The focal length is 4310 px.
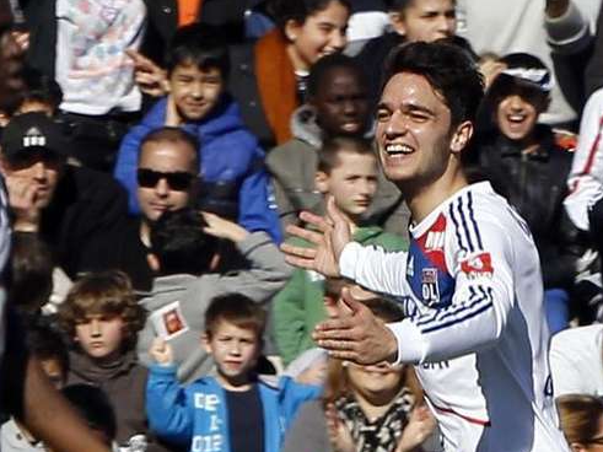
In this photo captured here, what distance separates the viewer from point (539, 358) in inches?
481

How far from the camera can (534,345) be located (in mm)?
12203

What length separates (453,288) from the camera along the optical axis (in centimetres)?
1202

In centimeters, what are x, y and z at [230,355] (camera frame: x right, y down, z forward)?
(-28, 51, 1693)

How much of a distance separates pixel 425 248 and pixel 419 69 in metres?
0.65

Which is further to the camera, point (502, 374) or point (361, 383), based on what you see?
point (361, 383)

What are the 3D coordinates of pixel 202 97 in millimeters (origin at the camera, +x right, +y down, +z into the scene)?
(-469, -605, 20311)

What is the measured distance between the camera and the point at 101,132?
68.2 ft

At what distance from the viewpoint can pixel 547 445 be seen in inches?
480

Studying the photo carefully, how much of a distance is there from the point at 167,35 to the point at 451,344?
11.0m

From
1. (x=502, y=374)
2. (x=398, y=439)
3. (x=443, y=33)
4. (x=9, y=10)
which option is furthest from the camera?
(x=443, y=33)

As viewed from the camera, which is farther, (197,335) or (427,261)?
(197,335)

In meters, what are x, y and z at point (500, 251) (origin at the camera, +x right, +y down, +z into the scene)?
(0.54, 0.07, 11.71)

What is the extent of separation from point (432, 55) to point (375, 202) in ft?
20.4

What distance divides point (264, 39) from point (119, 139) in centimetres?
104

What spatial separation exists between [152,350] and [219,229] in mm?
2133

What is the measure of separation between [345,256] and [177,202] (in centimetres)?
519

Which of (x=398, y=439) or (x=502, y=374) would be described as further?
(x=398, y=439)

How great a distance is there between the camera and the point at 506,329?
11921 millimetres

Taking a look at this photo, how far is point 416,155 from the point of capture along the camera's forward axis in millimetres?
12490

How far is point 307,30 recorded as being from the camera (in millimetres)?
21131

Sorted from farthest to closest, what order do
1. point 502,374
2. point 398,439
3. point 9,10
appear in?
point 398,439 > point 502,374 > point 9,10

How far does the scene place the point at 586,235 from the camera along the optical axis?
784 inches
